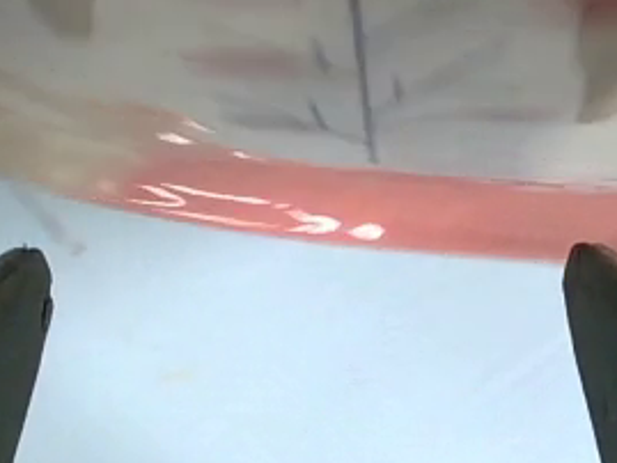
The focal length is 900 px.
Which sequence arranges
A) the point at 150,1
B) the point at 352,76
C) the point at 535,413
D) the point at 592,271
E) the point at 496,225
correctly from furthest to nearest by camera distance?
the point at 535,413 → the point at 496,225 → the point at 352,76 → the point at 150,1 → the point at 592,271

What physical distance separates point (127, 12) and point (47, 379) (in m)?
0.08

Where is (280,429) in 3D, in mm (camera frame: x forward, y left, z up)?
(229, 7, -49)

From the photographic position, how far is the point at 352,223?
0.20m

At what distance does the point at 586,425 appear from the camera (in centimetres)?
29.7

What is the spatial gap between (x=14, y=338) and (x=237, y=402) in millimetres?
88

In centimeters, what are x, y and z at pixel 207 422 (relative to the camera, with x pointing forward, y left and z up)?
(21.5, 2.4, -4.5)

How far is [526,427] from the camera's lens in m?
0.28

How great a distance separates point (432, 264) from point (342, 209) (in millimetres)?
35

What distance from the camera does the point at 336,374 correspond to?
22.8cm

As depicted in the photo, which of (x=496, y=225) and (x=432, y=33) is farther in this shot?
(x=496, y=225)

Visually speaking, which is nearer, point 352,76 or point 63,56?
point 63,56

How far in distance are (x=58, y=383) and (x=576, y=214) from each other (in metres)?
0.13

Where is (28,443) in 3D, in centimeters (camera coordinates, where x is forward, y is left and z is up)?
(19.4, 5.9, -4.5)

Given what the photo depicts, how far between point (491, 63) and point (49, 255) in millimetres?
102

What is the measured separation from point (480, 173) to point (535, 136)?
16 millimetres

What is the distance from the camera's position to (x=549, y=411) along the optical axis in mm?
282

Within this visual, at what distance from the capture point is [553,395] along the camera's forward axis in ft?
0.92

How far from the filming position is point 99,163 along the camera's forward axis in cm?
16.8

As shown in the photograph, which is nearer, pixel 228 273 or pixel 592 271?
pixel 592 271

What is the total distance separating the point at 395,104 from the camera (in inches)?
7.54

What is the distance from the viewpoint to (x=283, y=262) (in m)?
0.20

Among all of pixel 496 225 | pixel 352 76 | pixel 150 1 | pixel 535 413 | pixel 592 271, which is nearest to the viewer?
pixel 592 271
